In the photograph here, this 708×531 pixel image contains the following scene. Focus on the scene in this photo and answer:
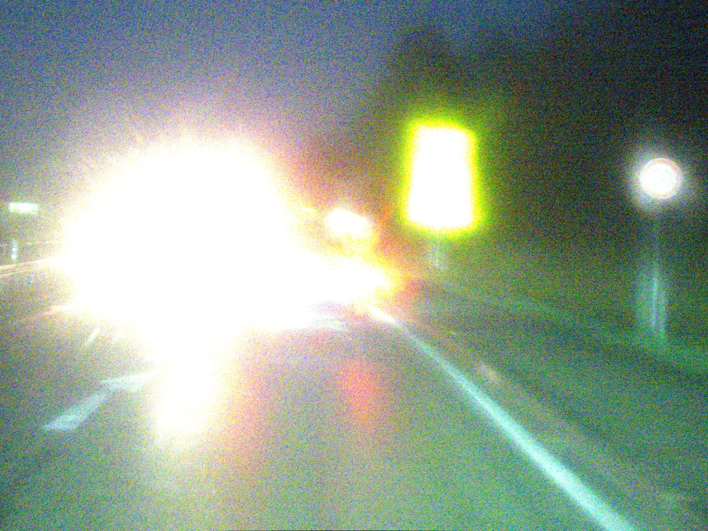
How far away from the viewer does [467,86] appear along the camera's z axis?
56181 mm

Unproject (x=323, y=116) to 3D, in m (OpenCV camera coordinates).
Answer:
(-1.15, -5.49, 56.28)

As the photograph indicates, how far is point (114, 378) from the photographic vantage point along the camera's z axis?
50.8ft

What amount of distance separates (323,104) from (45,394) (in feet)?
141

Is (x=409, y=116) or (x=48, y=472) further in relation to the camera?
(x=409, y=116)

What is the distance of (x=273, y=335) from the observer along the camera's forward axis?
19119mm

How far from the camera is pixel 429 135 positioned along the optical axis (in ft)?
185

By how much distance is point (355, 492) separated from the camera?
884 cm

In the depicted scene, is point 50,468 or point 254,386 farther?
point 254,386

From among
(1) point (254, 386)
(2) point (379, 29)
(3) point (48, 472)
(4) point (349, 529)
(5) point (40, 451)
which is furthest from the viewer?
(2) point (379, 29)

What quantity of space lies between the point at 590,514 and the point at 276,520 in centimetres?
173

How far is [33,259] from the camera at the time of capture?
33.6m

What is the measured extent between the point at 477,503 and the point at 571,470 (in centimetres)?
114

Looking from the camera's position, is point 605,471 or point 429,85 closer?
point 605,471

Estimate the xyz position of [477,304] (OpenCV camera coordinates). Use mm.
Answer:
(4583, 1433, 56394)

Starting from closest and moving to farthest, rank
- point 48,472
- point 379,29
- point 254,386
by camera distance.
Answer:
point 48,472 → point 254,386 → point 379,29

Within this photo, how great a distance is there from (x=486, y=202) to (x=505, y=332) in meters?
4.82

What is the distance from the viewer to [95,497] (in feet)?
29.5

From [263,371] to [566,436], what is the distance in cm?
850

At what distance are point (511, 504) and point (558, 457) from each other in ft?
5.23

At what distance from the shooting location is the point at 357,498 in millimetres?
8655

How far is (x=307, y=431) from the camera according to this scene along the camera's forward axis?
1167 cm

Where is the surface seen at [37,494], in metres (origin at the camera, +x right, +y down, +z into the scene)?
(-1.86, 1.34, 8.91)
